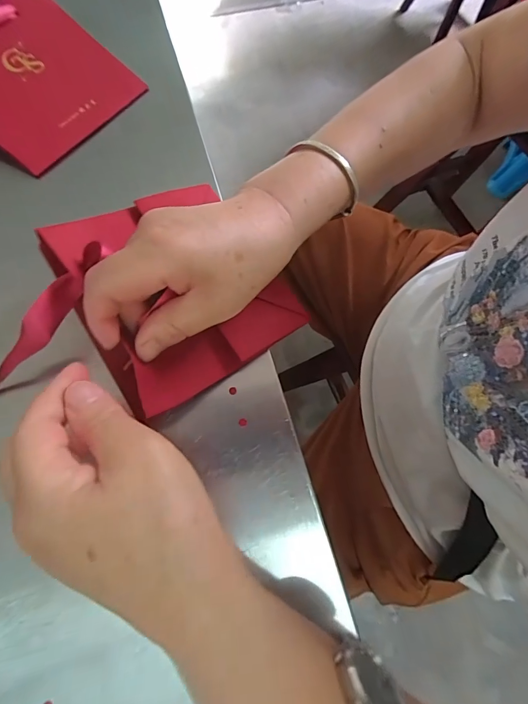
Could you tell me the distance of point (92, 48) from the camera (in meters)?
0.295

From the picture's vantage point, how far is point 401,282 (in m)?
0.445

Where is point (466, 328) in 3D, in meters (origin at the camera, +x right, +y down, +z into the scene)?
(0.149, -0.022, 0.291)

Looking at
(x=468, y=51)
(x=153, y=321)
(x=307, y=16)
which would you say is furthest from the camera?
(x=307, y=16)

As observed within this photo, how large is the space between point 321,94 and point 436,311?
1489 millimetres

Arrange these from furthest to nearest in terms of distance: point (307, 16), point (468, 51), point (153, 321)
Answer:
point (307, 16), point (468, 51), point (153, 321)

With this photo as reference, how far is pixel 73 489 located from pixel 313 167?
0.203 metres

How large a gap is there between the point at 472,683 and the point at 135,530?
1162mm

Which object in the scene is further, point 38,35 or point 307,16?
point 307,16

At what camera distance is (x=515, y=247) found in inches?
9.68

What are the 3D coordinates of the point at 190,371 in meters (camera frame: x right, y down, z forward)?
(-0.047, 0.010, 0.228)

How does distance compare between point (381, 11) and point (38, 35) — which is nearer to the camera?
point (38, 35)

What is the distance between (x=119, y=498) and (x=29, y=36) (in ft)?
1.288

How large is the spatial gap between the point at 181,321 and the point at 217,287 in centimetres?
3.0

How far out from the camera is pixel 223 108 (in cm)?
127.4

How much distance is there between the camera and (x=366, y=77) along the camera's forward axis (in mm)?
1514

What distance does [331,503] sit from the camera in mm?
397

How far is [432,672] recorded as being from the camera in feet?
3.200

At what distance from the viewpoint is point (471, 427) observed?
265mm

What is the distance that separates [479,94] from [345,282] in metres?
0.263

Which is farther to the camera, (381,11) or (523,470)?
(381,11)

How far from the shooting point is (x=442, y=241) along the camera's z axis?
18.31 inches

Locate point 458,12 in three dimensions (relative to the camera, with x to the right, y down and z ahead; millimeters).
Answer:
(814, -1437, 1435)
